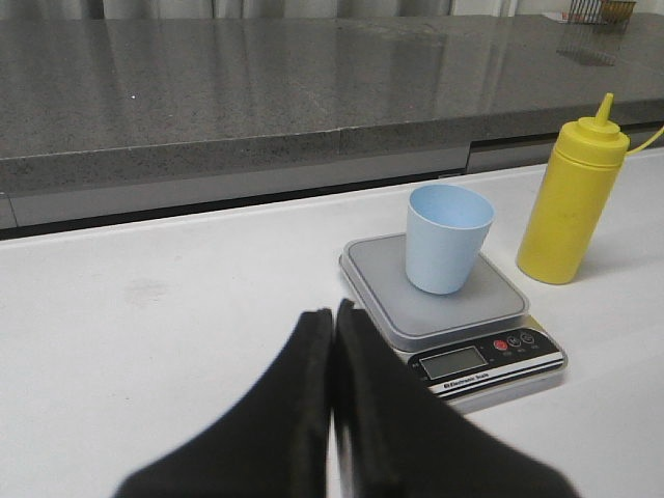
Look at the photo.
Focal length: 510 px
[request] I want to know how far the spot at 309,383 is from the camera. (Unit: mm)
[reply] approximately 85 millimetres
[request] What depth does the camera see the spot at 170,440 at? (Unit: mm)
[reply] approximately 375 millimetres
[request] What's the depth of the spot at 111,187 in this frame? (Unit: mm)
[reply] approximately 576 millimetres
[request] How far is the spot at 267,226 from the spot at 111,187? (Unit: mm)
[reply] approximately 179 millimetres
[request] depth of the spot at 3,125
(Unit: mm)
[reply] approximately 578 millimetres
